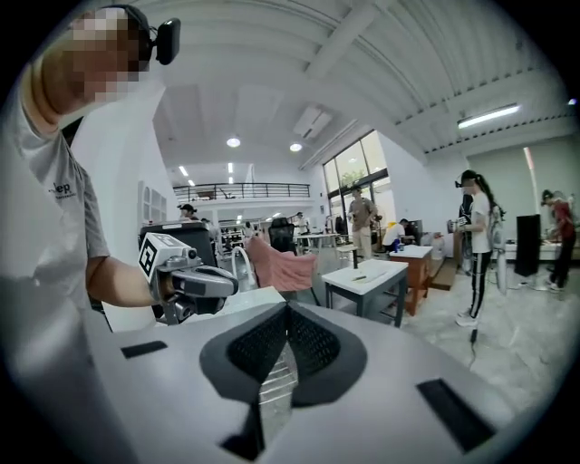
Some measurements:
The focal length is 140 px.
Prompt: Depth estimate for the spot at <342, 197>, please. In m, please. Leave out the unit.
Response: 6.28

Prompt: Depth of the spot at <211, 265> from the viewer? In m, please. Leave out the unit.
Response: 1.00

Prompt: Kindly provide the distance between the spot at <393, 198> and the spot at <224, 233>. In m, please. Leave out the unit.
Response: 7.46

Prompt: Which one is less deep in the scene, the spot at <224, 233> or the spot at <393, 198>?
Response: spot at <393, 198>

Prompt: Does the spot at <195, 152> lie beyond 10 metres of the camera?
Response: no

